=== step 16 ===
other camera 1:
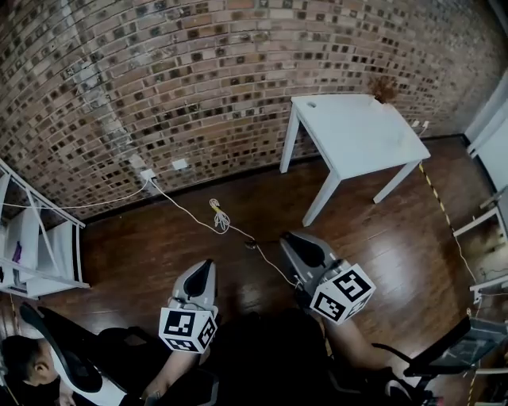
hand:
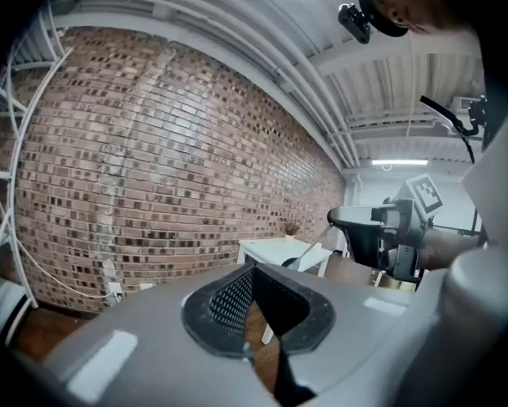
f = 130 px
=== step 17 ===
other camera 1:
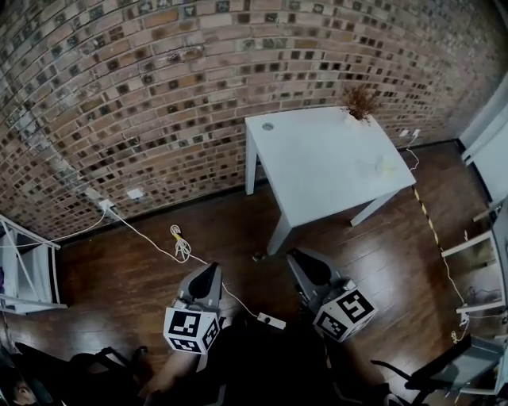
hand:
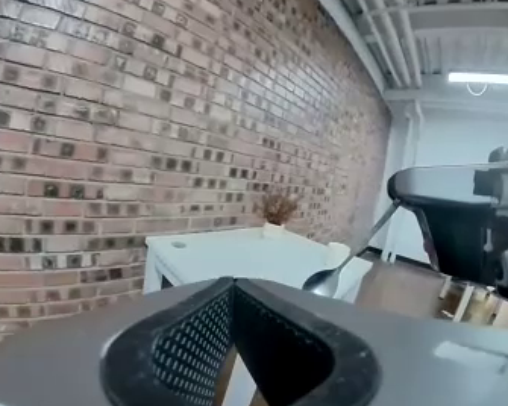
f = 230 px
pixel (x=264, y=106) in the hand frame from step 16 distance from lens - 46 inches.
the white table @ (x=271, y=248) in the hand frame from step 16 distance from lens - 42 inches.
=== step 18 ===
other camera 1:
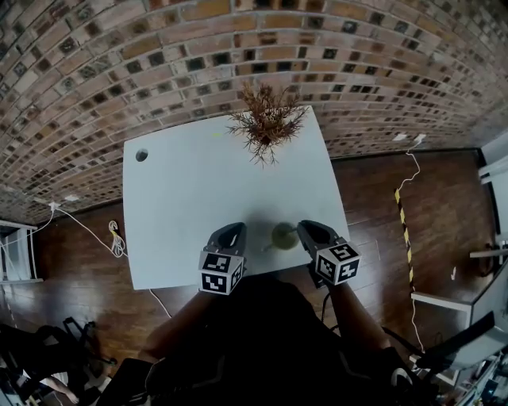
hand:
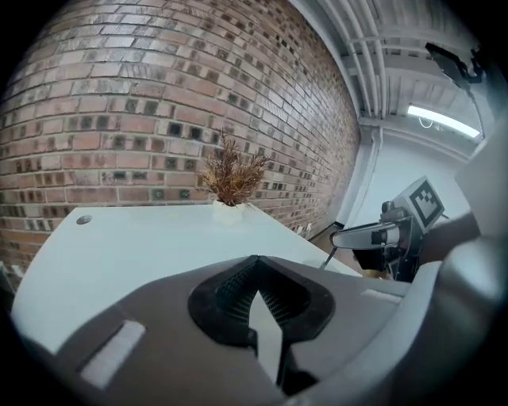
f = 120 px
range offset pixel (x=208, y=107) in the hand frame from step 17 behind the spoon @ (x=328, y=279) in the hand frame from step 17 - 27 inches.
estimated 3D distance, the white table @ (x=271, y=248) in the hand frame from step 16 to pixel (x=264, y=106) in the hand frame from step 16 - 57 inches.
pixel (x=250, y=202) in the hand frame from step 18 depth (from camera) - 27 inches.
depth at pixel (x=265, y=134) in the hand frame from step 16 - 48 inches.
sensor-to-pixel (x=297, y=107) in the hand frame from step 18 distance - 25 inches.
